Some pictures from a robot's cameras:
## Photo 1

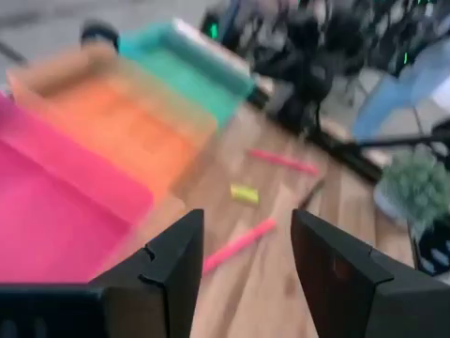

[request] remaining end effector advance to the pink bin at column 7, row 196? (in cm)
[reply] 22.0 centimeters.
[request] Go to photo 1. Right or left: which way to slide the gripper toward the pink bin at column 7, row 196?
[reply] Left.
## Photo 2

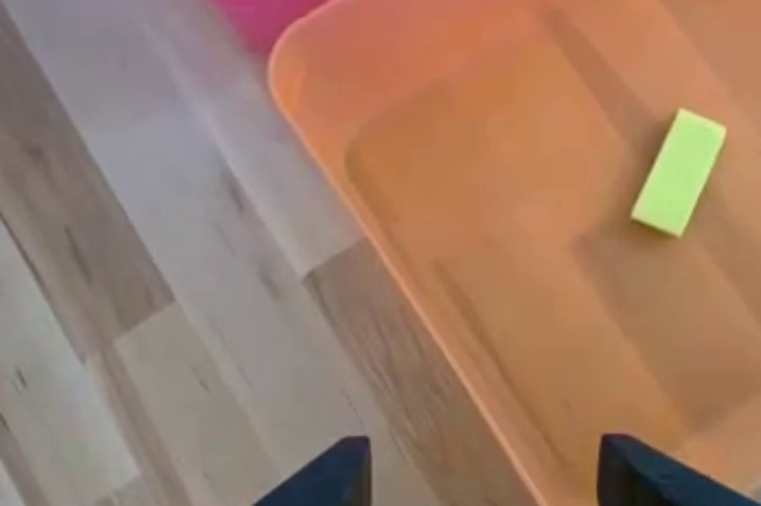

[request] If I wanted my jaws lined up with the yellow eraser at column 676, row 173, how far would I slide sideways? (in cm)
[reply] Right 8.1 centimeters.
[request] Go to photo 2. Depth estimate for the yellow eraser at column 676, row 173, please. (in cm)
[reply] 26.2 centimeters.
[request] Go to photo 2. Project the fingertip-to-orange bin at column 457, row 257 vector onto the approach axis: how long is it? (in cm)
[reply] 16.9 centimeters.
